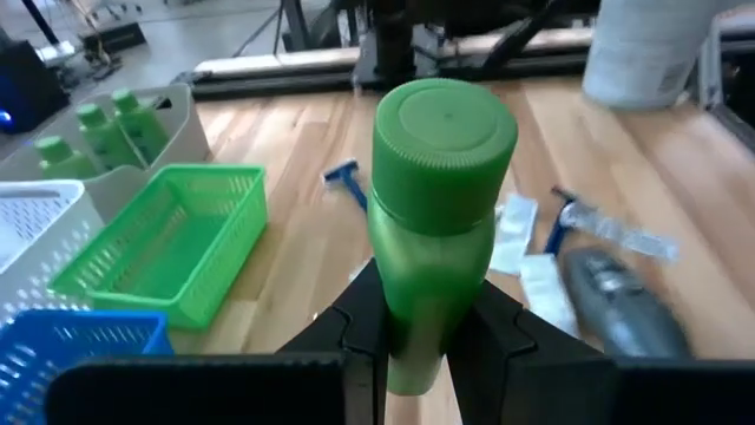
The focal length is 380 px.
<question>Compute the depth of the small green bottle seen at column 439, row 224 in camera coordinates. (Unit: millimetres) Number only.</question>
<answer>63</answer>
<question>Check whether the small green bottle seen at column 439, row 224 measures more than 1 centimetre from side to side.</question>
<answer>yes</answer>
